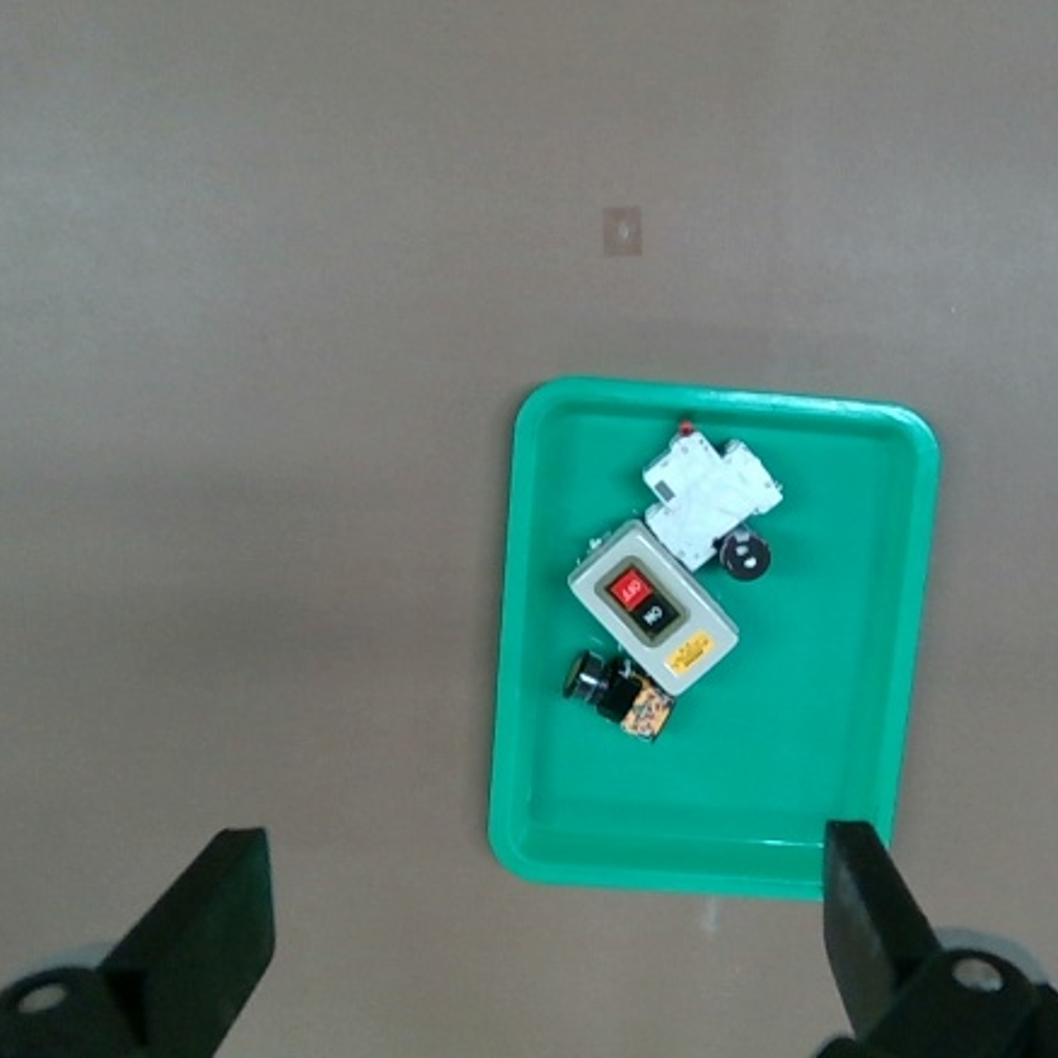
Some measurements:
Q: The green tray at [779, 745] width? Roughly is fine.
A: 26 cm
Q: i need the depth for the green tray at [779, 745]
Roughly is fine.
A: 63 cm
